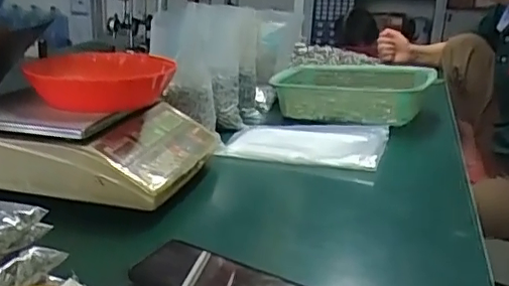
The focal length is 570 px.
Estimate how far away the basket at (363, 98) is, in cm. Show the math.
Edges: (269, 83), (425, 92)
Physical size ≈ 31.2 cm
Apparent size = √((425 - 269)² + (92 - 83)²) = 156 px
Depth = focal length × physical size / apparent size = 570 × 31.2 / 156 = 114.0 cm
